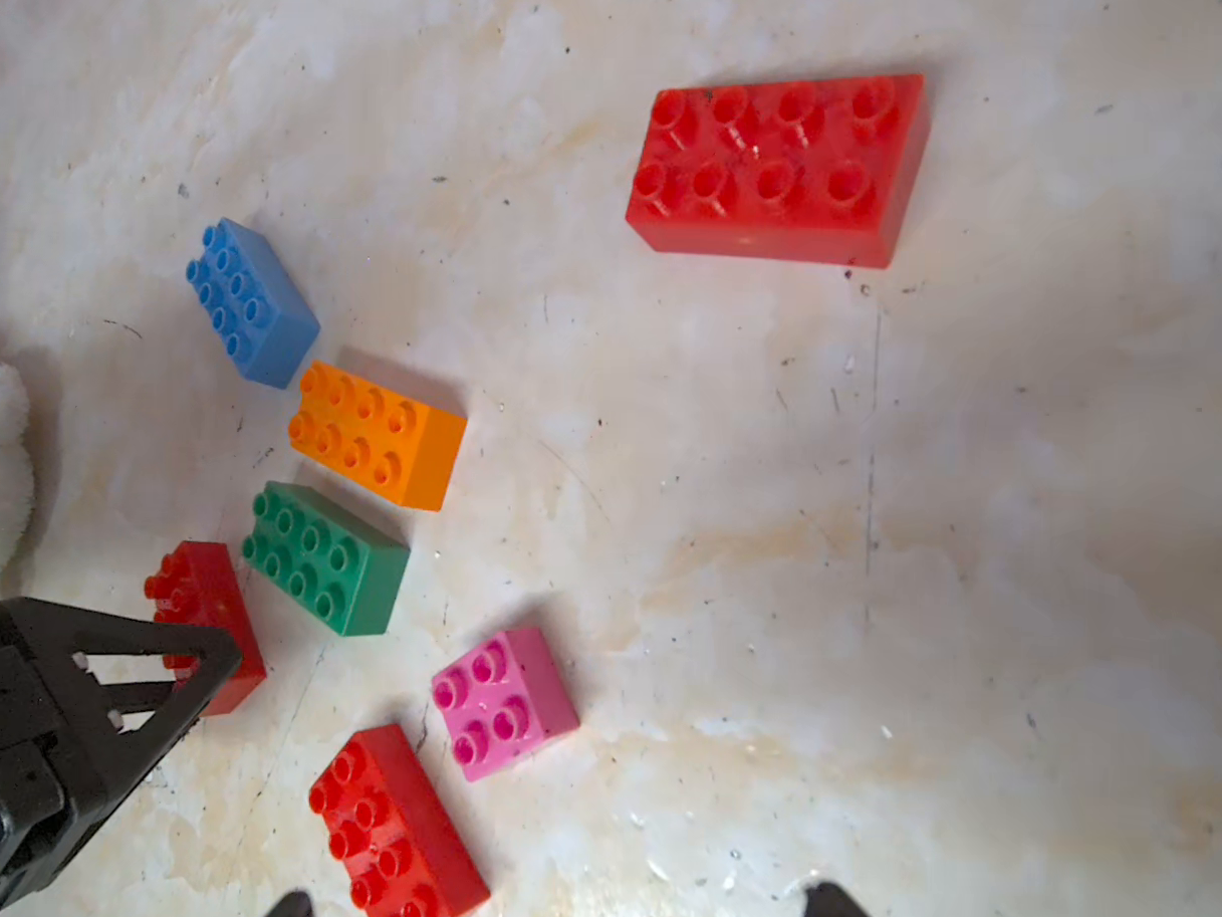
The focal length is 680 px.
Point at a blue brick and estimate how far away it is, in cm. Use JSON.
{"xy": [248, 294], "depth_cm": 27.3}
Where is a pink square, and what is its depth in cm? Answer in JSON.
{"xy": [502, 700], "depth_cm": 19.4}
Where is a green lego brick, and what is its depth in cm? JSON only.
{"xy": [321, 553], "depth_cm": 24.0}
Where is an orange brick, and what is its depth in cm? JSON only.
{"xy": [375, 436], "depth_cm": 23.0}
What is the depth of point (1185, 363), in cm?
13.4
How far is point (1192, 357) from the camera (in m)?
0.13
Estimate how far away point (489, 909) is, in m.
0.22
